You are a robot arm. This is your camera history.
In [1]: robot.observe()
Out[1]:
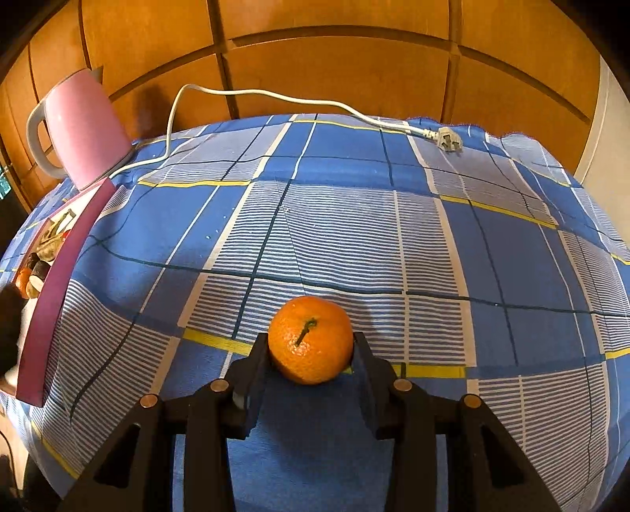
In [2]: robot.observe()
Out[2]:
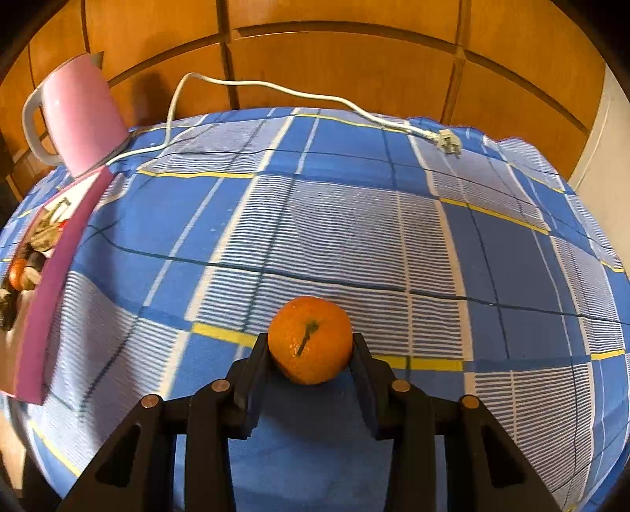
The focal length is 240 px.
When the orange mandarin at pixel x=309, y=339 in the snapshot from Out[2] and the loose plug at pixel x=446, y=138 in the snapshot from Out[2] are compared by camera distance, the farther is the loose plug.
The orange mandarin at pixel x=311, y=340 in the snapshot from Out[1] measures 38 millimetres across.
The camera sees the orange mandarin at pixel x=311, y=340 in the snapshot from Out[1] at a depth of 96 millimetres.
